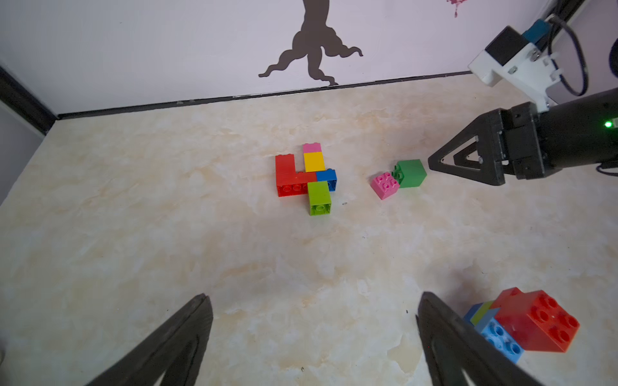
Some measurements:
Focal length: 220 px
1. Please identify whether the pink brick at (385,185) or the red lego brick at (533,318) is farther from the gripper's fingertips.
The pink brick
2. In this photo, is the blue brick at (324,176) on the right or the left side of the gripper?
Right
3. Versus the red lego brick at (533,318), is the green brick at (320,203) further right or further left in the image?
Left
